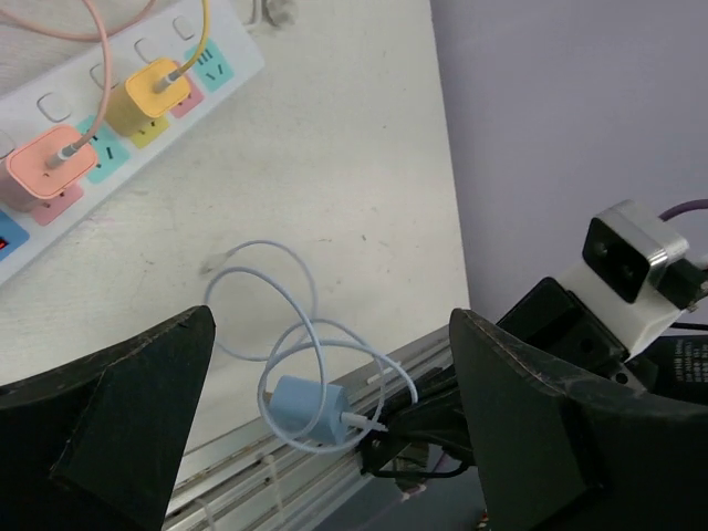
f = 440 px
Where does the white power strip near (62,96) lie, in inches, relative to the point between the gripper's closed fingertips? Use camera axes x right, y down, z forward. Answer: (-6.8, -4.9, 4.7)
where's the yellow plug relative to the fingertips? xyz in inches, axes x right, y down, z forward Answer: (-4.8, -4.6, 4.5)
